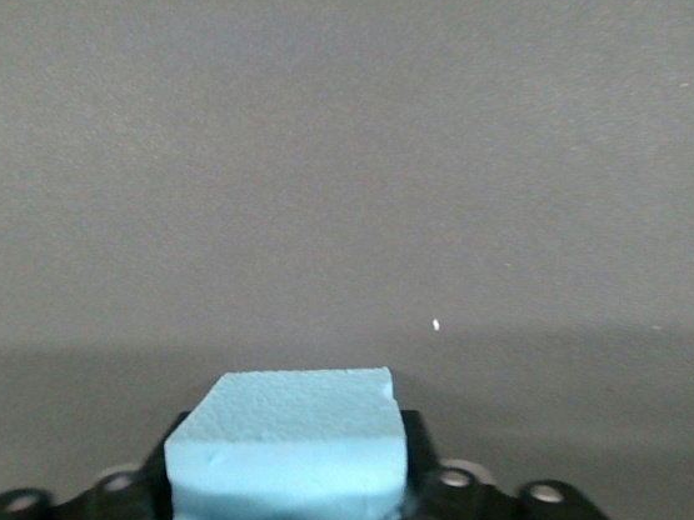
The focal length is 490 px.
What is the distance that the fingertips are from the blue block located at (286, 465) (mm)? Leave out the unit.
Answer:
54
